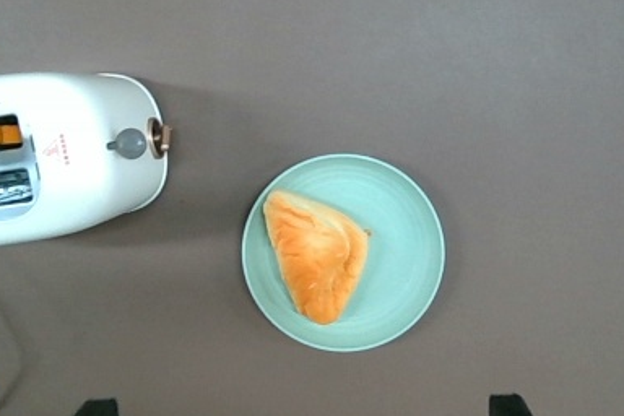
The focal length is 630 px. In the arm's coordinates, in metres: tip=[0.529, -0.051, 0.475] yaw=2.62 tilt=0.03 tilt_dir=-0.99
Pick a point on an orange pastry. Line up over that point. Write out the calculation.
Orange pastry: pixel (319, 244)
Spot straight below the gripper: (355, 176)
Gap right in the image ≈ -0.034 m
Gap up in the image ≈ -0.059 m
Image right, in the arm's axes = (cos(yaw), sin(yaw)) = (cos(2.62), sin(2.62)) = (-0.867, 0.498)
Image up, in the arm's axes = (-sin(yaw), cos(yaw)) = (-0.498, -0.867)
Move = gap right · image right + gap up · image up = -0.034 · (-0.867, 0.498) + (-0.059) · (-0.498, -0.867) = (0.059, 0.034) m
Target = tip + move = (0.529, -0.051) + (0.059, 0.034) = (0.588, -0.017) m
Distance to move = √(0.059² + 0.034²) = 0.068 m
Already lined up (within 0.02 m)? 0.068 ≥ 0.02, so no
